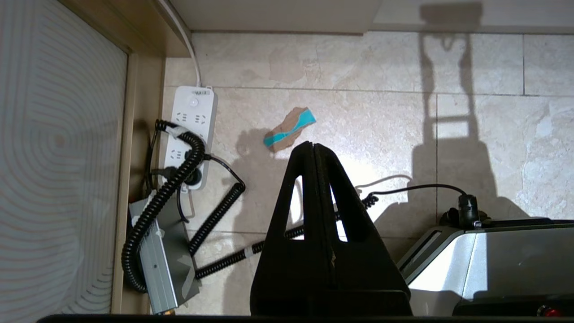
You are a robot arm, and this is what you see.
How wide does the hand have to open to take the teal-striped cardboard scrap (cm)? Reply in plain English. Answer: I'd put it at 5.1 cm.
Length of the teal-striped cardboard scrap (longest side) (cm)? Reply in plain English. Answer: Around 13.1 cm long.
